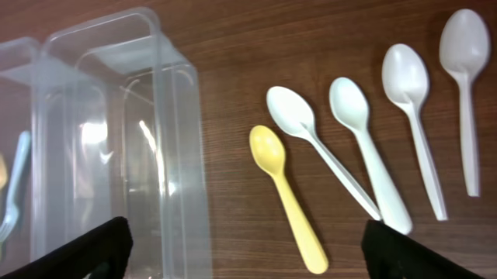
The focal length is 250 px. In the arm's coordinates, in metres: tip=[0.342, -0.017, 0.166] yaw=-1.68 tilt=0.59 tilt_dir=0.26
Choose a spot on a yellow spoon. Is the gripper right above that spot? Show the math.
Yellow spoon: pixel (266, 146)
Going straight down, the gripper lands at: (285, 192)
Offset right in the picture ≈ -0.019 m
Offset up in the picture ≈ 0.048 m
Picture right, in the arm's axes = (cos(yaw), sin(yaw)) = (cos(-1.68), sin(-1.68)) = (-0.109, -0.994)
Picture up, in the arm's axes = (-sin(yaw), cos(yaw)) = (0.994, -0.109)
Move = offset right * picture right + offset up * picture up = -0.019 * (-0.109, -0.994) + 0.048 * (0.994, -0.109) = (0.050, 0.014) m
Target = tip + move = (0.342, -0.017) + (0.050, 0.014) = (0.392, -0.003) m
Distance to move = sqrt(0.050^2 + 0.014^2) = 0.052 m
Lined up (within 0.02 m)? 0.052 >= 0.02, so no
